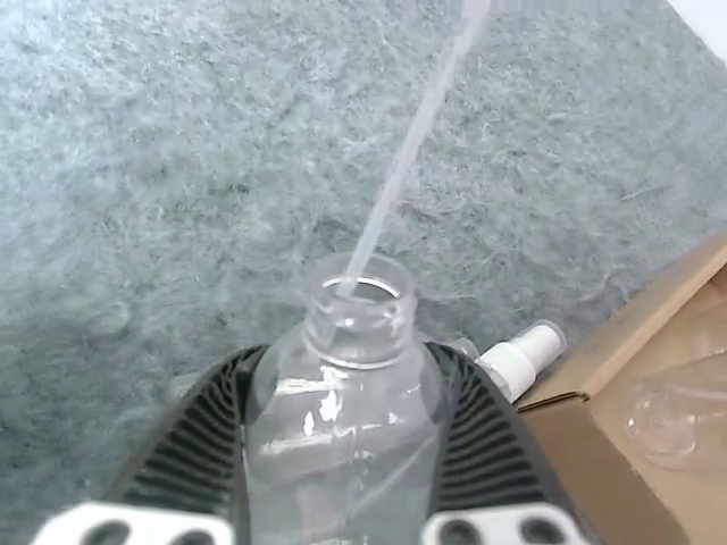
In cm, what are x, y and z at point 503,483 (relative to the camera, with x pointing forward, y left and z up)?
(8.6, -2.2, -3.5)

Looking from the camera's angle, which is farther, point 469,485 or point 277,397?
point 277,397

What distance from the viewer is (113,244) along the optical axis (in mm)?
203

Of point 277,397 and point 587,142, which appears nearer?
point 277,397

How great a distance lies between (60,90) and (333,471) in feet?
0.682

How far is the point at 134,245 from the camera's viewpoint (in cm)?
20.5

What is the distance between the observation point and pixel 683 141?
1.066 feet

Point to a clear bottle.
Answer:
[356,375]

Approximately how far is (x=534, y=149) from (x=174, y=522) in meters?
0.262

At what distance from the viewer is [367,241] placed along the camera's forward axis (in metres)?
0.234

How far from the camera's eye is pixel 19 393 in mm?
175

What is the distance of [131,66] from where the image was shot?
0.237 metres

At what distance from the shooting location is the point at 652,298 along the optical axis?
0.223m

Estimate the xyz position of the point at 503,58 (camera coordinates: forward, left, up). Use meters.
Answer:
(0.307, -0.077, 0.128)

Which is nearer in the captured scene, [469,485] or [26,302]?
[469,485]

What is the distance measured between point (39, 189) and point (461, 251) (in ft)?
0.593

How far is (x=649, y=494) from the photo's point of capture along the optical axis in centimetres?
16.9

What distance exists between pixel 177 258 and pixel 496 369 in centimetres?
13.7
